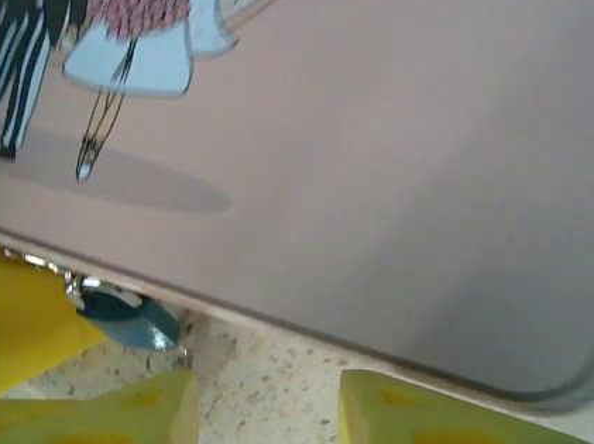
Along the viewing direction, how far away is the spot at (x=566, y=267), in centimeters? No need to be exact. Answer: around 10 centimeters
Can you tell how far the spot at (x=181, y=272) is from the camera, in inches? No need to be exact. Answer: around 4 inches
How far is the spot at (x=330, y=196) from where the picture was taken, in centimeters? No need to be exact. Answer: around 11 centimeters
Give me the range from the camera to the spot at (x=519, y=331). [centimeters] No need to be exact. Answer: around 10 centimeters
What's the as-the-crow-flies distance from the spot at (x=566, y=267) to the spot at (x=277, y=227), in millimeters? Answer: around 52 millimeters
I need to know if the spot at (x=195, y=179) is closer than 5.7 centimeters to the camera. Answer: no
